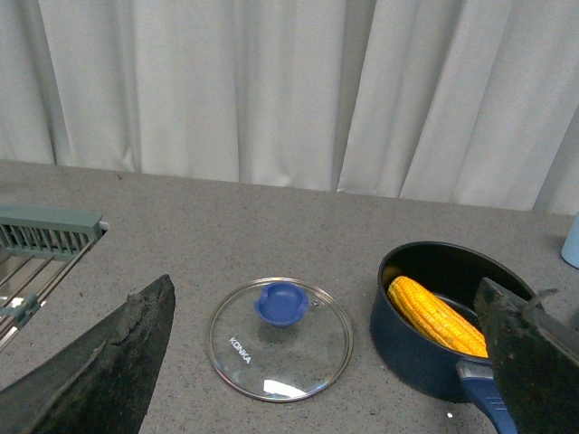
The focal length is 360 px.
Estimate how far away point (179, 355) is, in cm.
39.3
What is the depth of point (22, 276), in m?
0.565
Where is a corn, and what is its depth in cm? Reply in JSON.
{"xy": [425, 311], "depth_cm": 38.7}
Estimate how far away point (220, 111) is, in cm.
65.4
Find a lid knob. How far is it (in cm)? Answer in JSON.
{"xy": [282, 303], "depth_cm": 40.8}
